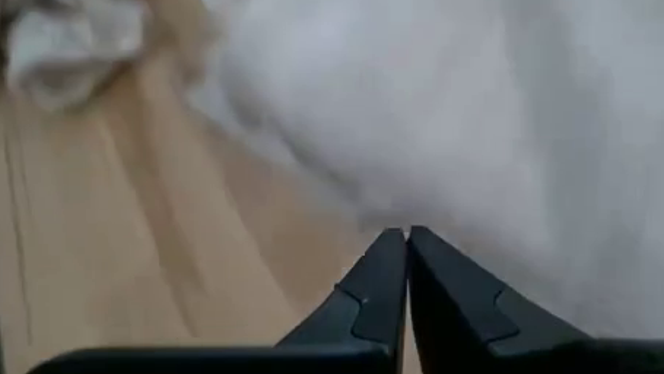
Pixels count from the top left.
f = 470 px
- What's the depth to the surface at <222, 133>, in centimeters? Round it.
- Its depth is about 24 centimeters.
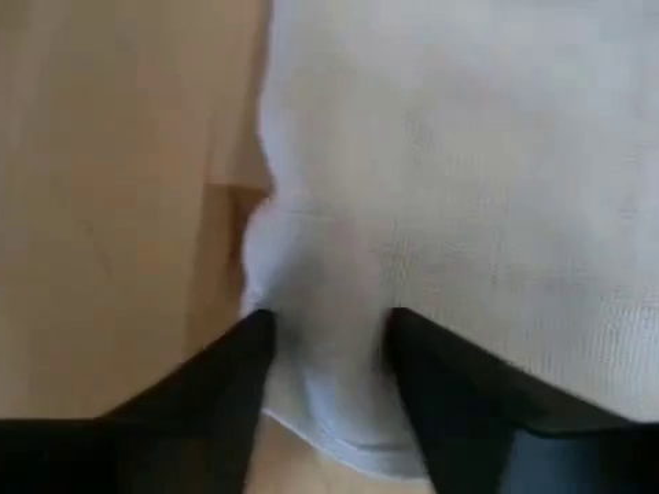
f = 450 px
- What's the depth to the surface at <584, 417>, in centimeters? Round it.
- Its depth is about 6 centimeters.
